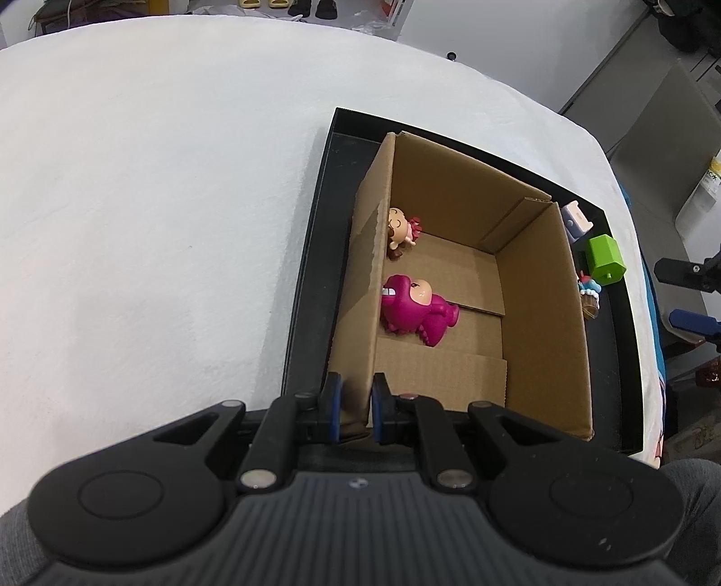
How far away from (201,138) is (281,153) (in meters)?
0.09

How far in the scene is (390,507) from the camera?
0.167ft

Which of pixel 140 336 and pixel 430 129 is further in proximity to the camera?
pixel 430 129

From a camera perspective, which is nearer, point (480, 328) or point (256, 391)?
point (256, 391)

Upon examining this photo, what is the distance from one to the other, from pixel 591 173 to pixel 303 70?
1.706 feet

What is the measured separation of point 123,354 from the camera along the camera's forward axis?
21.2 centimetres

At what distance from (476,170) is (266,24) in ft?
1.62

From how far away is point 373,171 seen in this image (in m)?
0.22

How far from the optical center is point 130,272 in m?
0.23

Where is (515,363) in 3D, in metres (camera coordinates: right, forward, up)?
(0.133, 0.256, -0.051)

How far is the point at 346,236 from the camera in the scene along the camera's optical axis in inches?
11.55

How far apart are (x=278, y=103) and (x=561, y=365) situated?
39.3cm

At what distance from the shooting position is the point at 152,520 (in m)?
0.04

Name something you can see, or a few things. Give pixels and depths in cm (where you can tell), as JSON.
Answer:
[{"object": "small doll", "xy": [401, 230], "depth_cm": 25.5}, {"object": "white cloth", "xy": [157, 203], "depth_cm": 26.3}, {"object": "open cardboard box", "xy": [536, 288], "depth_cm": 25.0}, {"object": "black tray", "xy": [311, 270]}]

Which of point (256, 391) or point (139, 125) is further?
point (139, 125)

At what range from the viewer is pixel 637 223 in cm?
53.4

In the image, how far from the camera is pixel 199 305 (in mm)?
241

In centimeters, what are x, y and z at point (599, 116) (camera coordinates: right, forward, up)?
(111.2, 106.2, 84.4)
